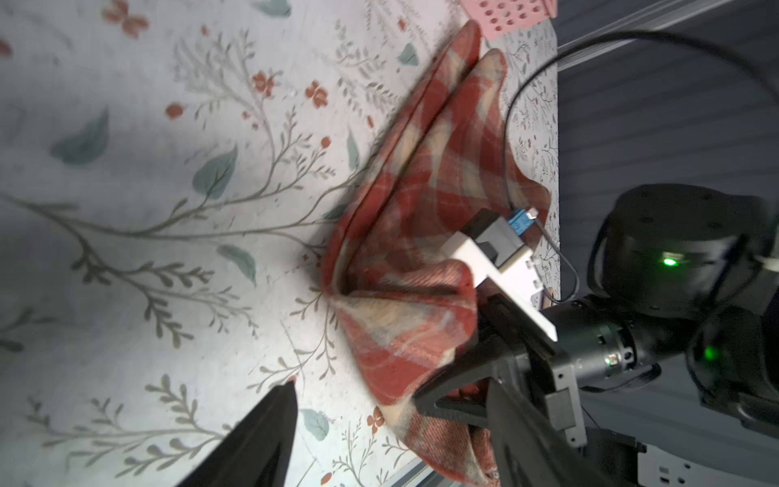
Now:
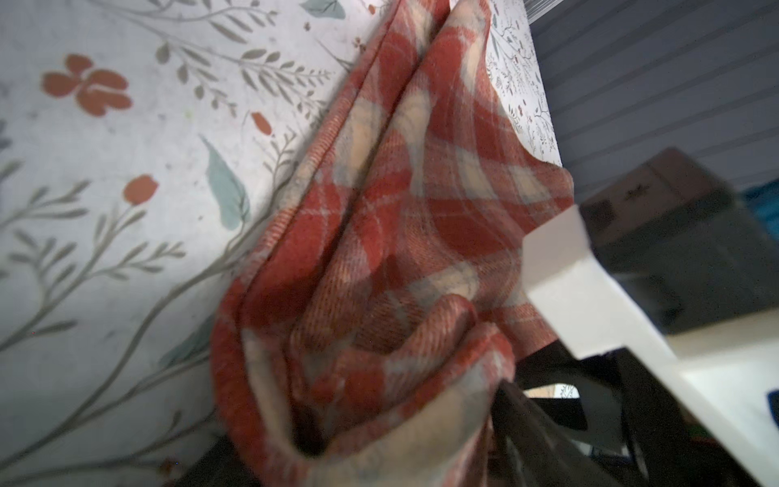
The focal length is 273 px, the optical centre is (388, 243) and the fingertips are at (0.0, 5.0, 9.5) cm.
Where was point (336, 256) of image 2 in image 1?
[385, 210]
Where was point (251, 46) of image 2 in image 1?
[372, 80]
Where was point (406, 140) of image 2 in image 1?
[431, 153]
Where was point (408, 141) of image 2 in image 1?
[432, 153]
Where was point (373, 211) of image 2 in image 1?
[407, 191]
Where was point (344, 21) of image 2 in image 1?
[417, 67]
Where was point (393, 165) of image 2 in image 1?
[421, 167]
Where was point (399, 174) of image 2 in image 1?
[423, 172]
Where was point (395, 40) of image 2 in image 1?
[435, 85]
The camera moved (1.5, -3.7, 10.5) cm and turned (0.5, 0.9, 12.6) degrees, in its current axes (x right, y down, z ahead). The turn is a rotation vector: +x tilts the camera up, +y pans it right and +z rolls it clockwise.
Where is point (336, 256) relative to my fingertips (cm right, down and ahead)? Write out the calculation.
Same point in image 1: (385, 210)
Lens distortion: small, but non-square pixels can throw off triangulation
Depth ≈ 11.4 cm
Right of the camera = (x - centre x) × depth / focal length = (336 - 388) × 11.4 / 273 = -2.2 cm
Down from the camera = (y - centre y) × depth / focal length = (256 - 243) × 11.4 / 273 = 0.5 cm
Offset = (right, down, depth) - fingertips = (-2.2, 0.5, 11.4) - (0.0, 5.0, 9.5) = (-2.2, -4.5, 1.9) cm
Between the fingers? no
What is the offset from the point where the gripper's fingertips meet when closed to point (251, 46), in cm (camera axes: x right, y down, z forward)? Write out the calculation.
Same point in image 1: (372, 80)
Lens distortion: small
Corrected for the turn = (372, 80) rotated by (-0.5, -0.9, -12.6) degrees = (333, 91)
Disparity in x = 333 - 251 = 82 px
Pixels from centre = 333 - 388 = -55 px
Depth = (focal length × move right - pixels from centre × move ahead) / disparity = (273 × 1.5 - (-55) × 10.5) / 82 = (409.5 - (-577.5)) / 82 = 987 / 82 = 12.0 cm
Right of the camera ≈ -6.0 cm
Down from the camera ≈ -8.1 cm
Offset = (right, down, depth) - fingertips = (-6.0, -8.1, 12.0) - (0.0, 5.0, 9.5) = (-6.0, -13.1, 2.5) cm
Between the fingers? no
